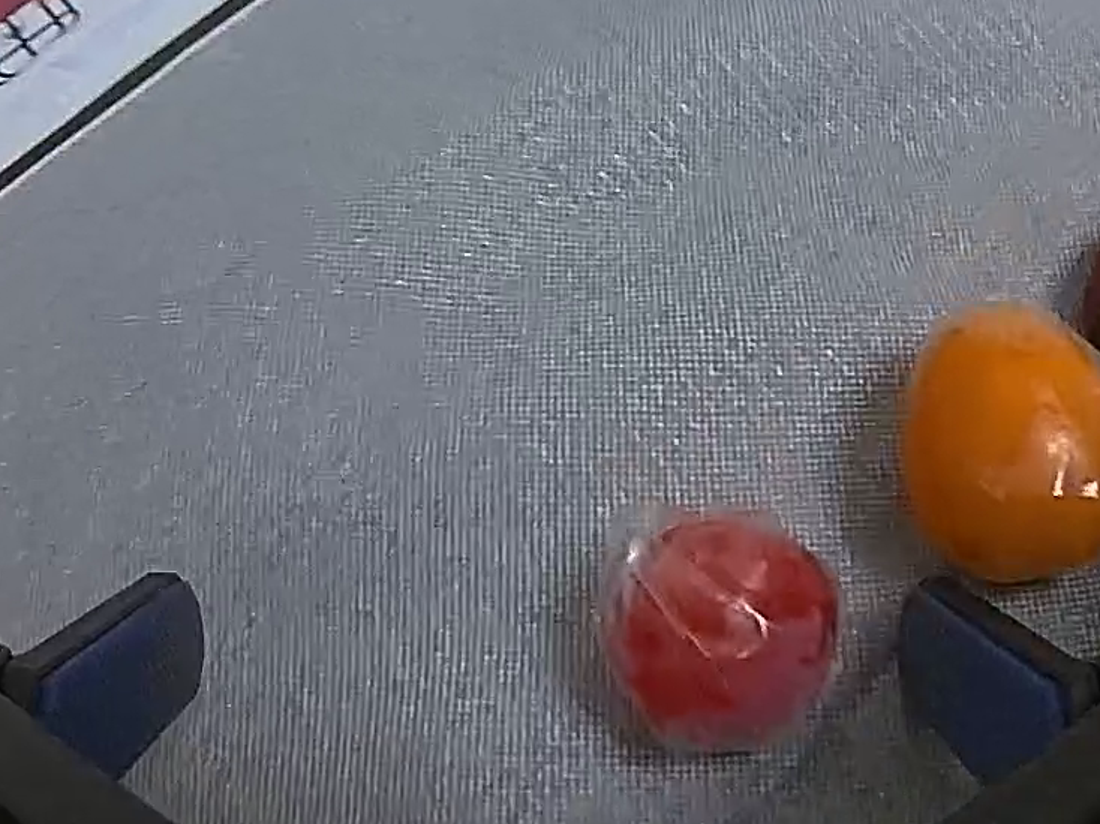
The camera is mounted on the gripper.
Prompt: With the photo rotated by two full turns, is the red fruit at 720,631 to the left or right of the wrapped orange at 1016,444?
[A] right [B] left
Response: B

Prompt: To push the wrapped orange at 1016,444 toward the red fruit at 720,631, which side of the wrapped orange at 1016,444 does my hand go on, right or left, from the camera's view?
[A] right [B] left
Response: A

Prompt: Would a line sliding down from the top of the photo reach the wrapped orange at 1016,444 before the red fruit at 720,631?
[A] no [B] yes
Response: B

